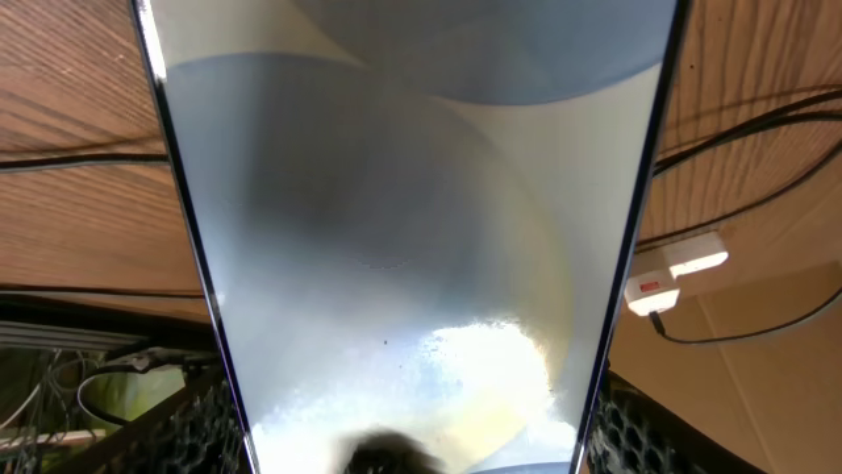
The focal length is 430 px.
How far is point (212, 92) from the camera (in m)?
0.064
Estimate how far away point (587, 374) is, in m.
0.085
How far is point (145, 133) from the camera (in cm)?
17.3
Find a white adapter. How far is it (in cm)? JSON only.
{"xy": [691, 256], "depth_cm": 42.8}
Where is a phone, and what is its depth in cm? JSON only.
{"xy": [413, 137], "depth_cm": 6.6}
